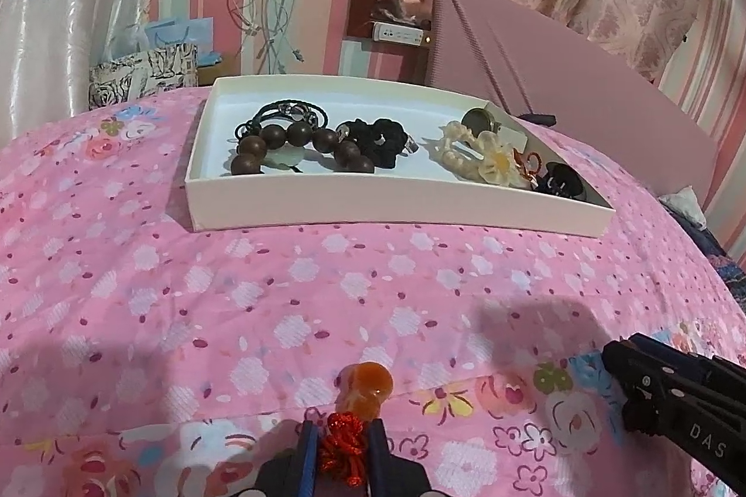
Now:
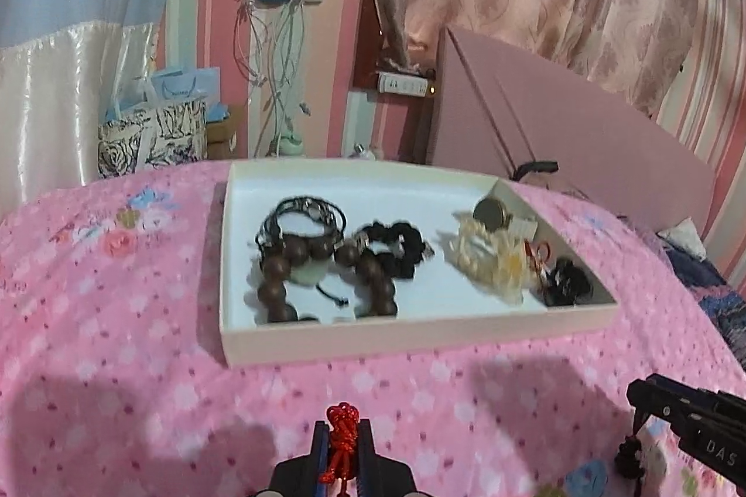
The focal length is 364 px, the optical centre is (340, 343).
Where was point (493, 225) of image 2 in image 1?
[481, 130]
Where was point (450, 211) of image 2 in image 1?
[438, 125]
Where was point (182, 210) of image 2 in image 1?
[166, 121]
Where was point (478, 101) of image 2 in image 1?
[474, 51]
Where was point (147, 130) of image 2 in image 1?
[138, 71]
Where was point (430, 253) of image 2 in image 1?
[413, 148]
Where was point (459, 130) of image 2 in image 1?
[454, 78]
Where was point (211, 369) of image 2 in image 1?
[176, 233]
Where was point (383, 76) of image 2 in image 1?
[377, 25]
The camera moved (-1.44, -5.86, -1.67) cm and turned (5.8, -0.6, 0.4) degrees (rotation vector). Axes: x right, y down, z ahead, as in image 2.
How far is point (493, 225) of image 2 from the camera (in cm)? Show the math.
Match in image 1: (481, 130)
Lens distortion: too large to triangulate
Depth ≈ 33.3 cm
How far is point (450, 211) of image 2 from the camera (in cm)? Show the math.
Match in image 1: (438, 125)
Lens distortion: too large to triangulate
Depth ≈ 38.0 cm
